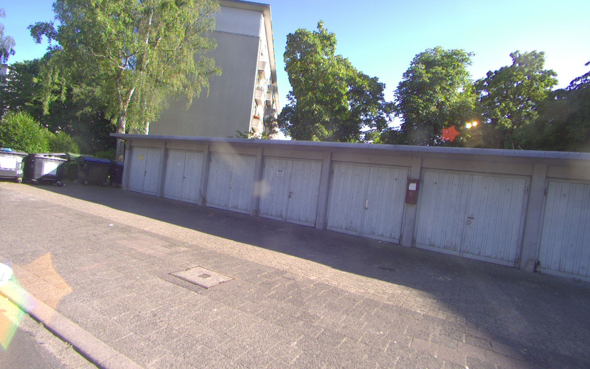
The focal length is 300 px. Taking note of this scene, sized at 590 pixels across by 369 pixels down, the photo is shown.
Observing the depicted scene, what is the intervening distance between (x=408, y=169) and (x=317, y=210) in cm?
324

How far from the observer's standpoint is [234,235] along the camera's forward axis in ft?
25.5

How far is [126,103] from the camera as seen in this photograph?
65.8ft

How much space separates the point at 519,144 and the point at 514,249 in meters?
10.6

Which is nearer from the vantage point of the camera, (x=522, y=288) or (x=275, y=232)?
(x=522, y=288)

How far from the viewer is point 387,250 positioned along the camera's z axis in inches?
320

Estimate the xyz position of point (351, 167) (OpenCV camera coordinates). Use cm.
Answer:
(178, -80, 991)

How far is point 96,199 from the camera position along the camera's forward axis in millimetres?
11209

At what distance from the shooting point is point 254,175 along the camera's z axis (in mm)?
11659

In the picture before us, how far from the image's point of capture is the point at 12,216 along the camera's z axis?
6.90 m

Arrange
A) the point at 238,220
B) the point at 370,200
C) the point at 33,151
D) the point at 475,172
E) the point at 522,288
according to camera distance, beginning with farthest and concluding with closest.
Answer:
the point at 33,151
the point at 238,220
the point at 370,200
the point at 475,172
the point at 522,288

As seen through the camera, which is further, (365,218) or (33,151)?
(33,151)

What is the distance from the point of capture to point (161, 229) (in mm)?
7251

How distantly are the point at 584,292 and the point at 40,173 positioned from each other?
18362mm

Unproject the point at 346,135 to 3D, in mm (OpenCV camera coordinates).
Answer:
(2727, -2975, 16393)

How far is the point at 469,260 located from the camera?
803cm

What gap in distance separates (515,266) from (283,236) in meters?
6.00

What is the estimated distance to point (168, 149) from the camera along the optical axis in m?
14.4

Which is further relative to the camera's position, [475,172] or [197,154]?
[197,154]

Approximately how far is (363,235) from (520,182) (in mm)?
4322

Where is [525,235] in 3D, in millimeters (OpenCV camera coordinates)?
(5723, 1032, 7571)

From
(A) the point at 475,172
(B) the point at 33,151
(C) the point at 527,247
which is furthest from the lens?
(B) the point at 33,151

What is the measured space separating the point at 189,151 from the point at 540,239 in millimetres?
12850
